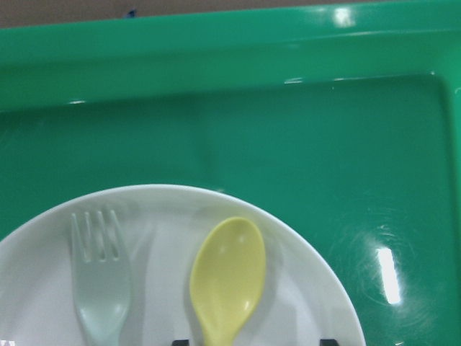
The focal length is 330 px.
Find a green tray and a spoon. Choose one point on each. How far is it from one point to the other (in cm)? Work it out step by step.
Green tray: at (318, 113), depth ~ 16.5 cm
Spoon: at (227, 274), depth ~ 15.0 cm
Gap in the image plane ~ 8.7 cm
Depth gap = 16.5 - 15.0 = 1.5 cm
Straight-line distance = sqrt(gap in the image plane**2 + depth gap**2) = sqrt(8.7**2 + 1.5**2) = 8.8 cm
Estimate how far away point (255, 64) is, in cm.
14.4
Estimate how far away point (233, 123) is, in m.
0.161
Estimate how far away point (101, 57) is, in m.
0.126
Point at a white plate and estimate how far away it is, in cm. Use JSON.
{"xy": [305, 308], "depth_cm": 16.0}
